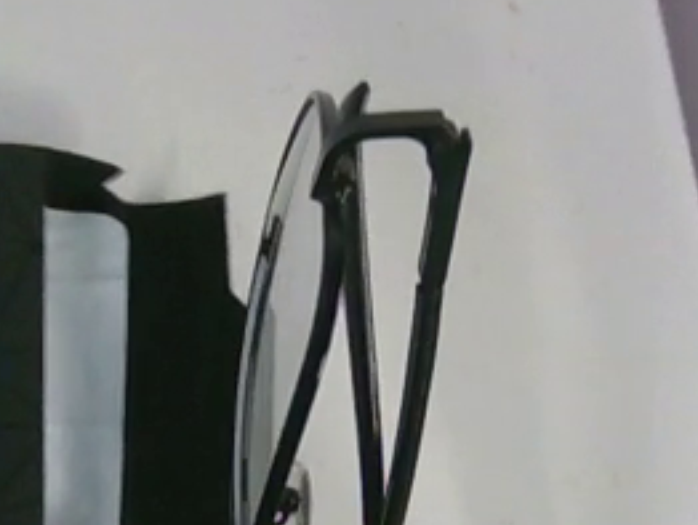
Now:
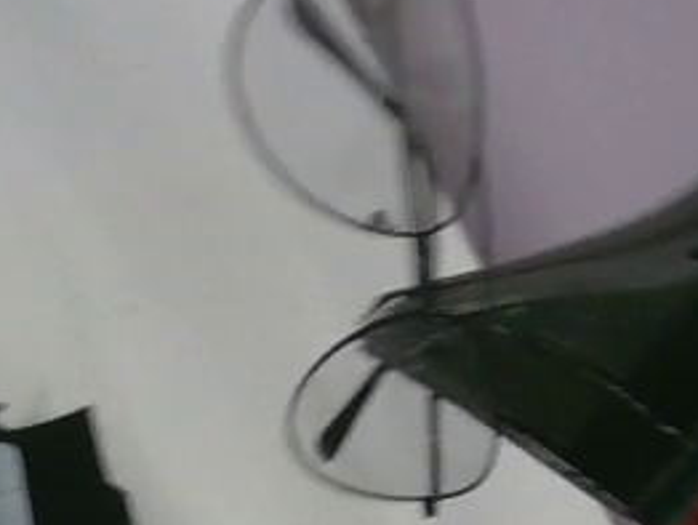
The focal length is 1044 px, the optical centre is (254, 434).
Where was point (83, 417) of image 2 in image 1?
[218, 206]
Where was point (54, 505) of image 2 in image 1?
[159, 305]
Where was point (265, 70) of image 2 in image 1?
out of view
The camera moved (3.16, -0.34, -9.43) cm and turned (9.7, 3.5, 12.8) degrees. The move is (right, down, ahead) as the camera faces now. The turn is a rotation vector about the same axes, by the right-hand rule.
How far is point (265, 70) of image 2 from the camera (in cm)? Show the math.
Same point in image 1: out of view, so can't triangulate
Depth: about 79.8 cm
